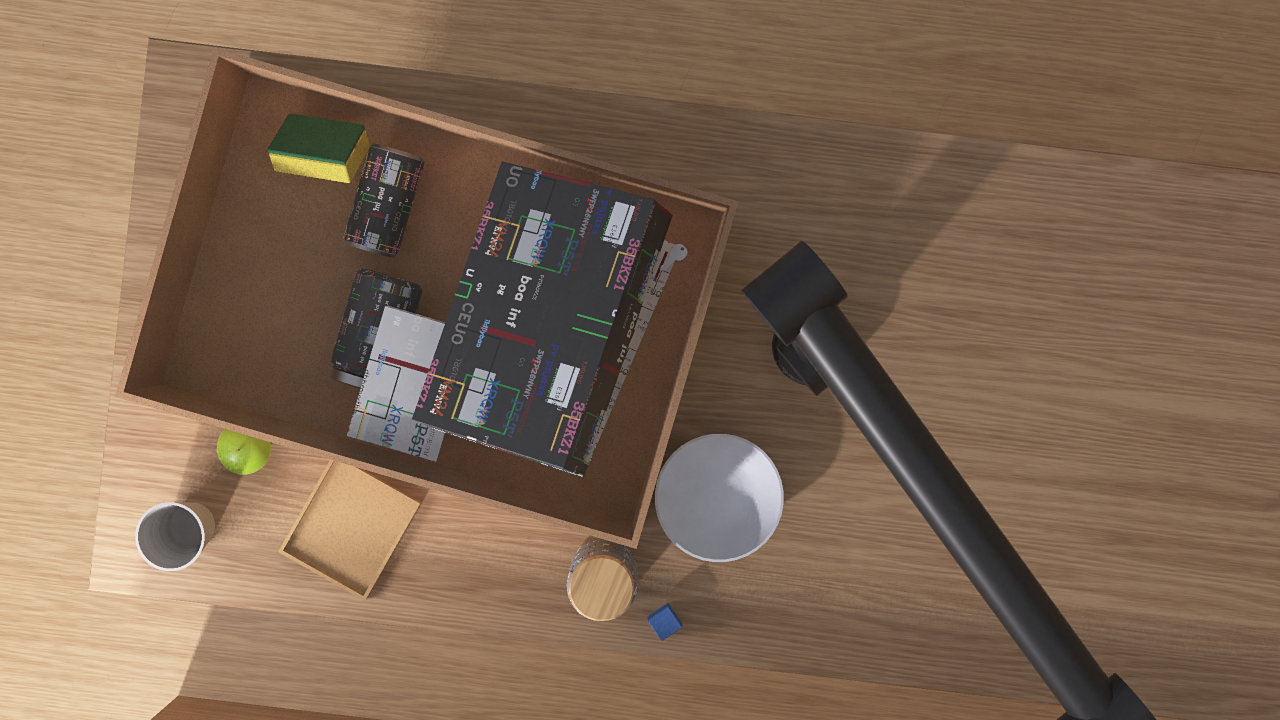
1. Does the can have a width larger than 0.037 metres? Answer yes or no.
Yes.
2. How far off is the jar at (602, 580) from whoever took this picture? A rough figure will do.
I'd say 2.1 metres.
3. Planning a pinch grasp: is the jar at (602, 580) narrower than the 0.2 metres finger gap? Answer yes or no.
Yes.
